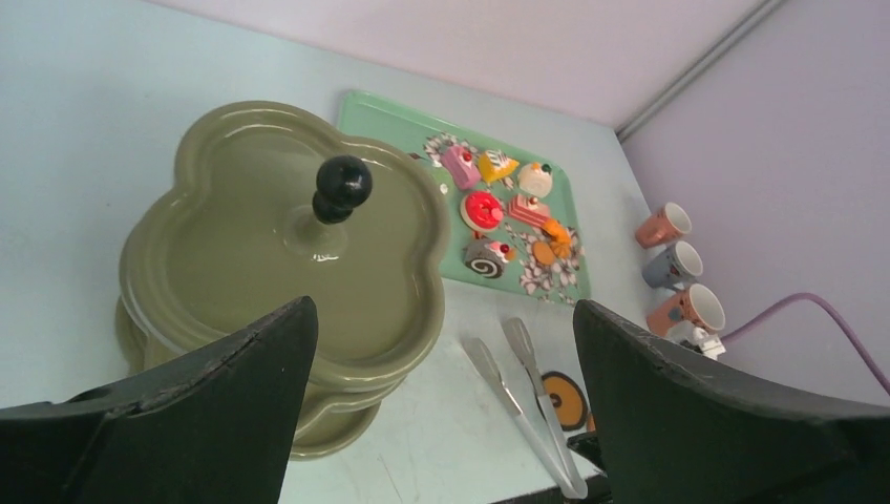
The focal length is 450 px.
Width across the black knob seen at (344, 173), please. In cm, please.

2.7 cm

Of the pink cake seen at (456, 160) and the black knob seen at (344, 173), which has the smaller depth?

the black knob

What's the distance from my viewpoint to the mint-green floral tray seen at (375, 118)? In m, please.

0.722 m

